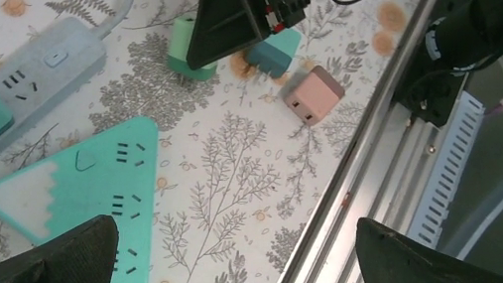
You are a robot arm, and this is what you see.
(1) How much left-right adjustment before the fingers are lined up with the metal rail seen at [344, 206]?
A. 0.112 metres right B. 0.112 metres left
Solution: A
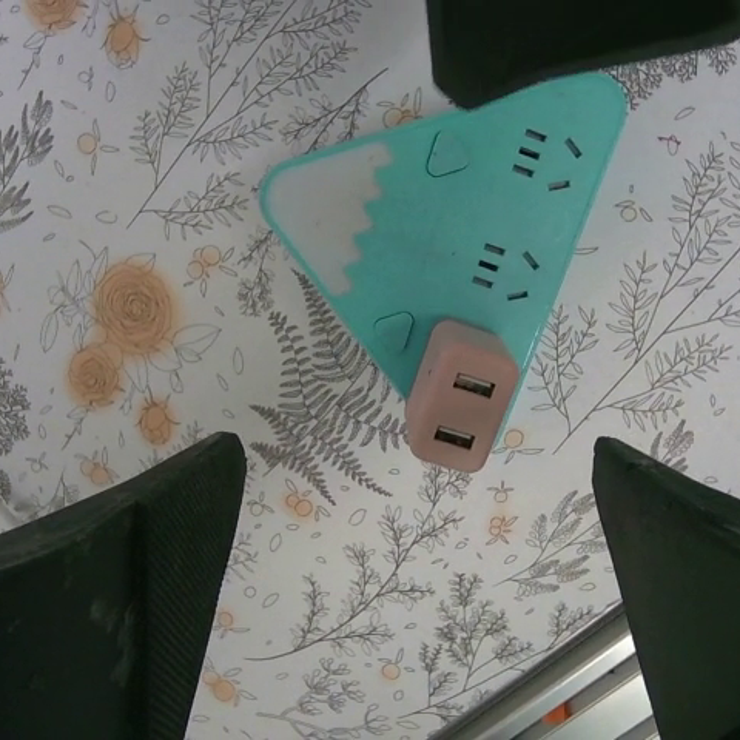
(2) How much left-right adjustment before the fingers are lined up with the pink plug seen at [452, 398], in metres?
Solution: 0.011 metres right.
